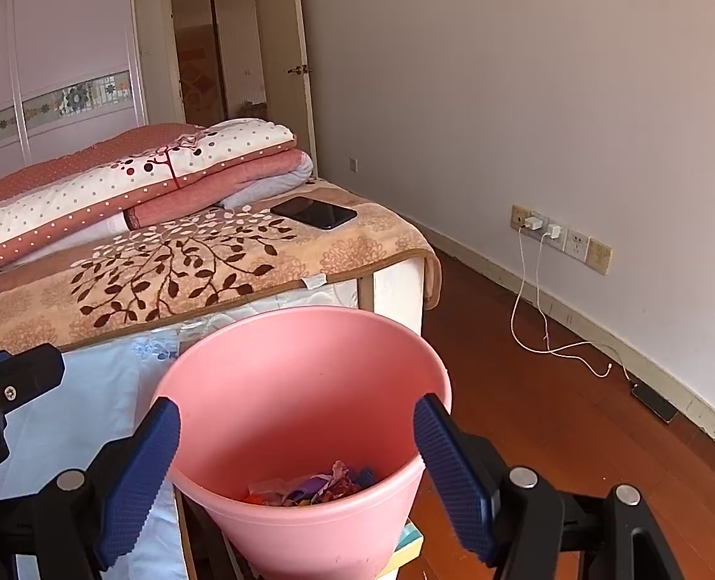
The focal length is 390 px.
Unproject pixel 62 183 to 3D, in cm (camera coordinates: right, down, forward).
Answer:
(-54.8, -21.1, 56.7)

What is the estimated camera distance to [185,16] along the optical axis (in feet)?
8.634

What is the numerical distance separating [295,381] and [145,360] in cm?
15.5

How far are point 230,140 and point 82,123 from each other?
2176 millimetres

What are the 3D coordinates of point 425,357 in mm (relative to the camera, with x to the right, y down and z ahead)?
(55, 53, 306)

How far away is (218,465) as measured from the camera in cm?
33.4

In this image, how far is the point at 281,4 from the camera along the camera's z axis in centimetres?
231.3

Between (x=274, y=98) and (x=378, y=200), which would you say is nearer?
(x=378, y=200)

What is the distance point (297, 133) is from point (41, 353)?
2.918m

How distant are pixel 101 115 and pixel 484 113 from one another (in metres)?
2.299

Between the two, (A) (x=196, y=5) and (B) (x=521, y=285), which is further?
(A) (x=196, y=5)

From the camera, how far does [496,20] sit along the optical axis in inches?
42.45

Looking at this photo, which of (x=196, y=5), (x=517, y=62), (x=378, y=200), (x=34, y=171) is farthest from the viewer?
(x=196, y=5)

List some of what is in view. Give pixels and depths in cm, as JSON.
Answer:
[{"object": "bucket", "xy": [303, 378], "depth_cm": 39.0}]

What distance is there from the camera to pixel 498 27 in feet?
3.561

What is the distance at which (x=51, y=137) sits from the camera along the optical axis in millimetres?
1872

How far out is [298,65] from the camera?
7.861 ft

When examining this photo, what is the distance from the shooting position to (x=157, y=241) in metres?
0.591
